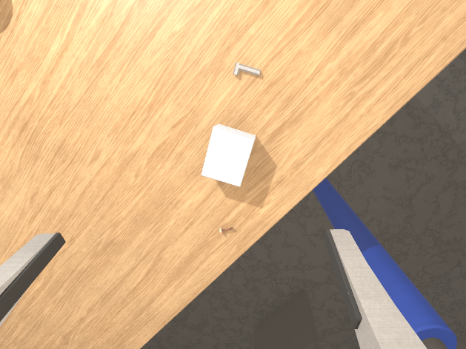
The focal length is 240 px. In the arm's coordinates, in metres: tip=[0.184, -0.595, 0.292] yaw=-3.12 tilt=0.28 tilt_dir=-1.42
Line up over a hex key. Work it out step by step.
Hex key: pixel (245, 69)
Spot straight below the gripper: (243, 139)
Error right in the image ~ 0.004 m
Error up in the image ~ 0.084 m
Image right, in the arm's axes = (cos(yaw), sin(yaw)) = (cos(-3.12), sin(-3.12)) = (-1.000, -0.022)
Image up, in the arm's axes = (-sin(yaw), cos(yaw)) = (0.022, -1.000)
Move = error right * image right + error up * image up = 0.004 * (-1.000, -0.022) + 0.084 * (0.022, -1.000) = (-0.002, -0.084) m
Goal = tip + move = (0.184, -0.595) + (-0.002, -0.084) = (0.182, -0.679) m
Length of the move = sqrt((-0.002)**2 + (-0.084)**2) = 0.084 m
Lined up before the move (within 0.02 m)? 0.084 >= 0.02, so no
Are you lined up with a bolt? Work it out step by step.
Bolt: pixel (225, 230)
Spot straight below the gripper: (243, 139)
Error right in the image ~ -0.035 m
Error up in the image ~ -0.148 m
Image right, in the arm's axes = (cos(yaw), sin(yaw)) = (cos(-3.12), sin(-3.12)) = (-1.000, -0.022)
Image up, in the arm's axes = (-sin(yaw), cos(yaw)) = (0.022, -1.000)
Move = error right * image right + error up * image up = -0.035 * (-1.000, -0.022) + (-0.148) * (0.022, -1.000) = (0.032, 0.149) m
Goal = tip + move = (0.184, -0.595) + (0.032, 0.149) = (0.216, -0.446) m
Length of the move = sqrt(0.032**2 + 0.149**2) = 0.152 m
Lined up (within 0.02 m)? 0.152 >= 0.02, so no
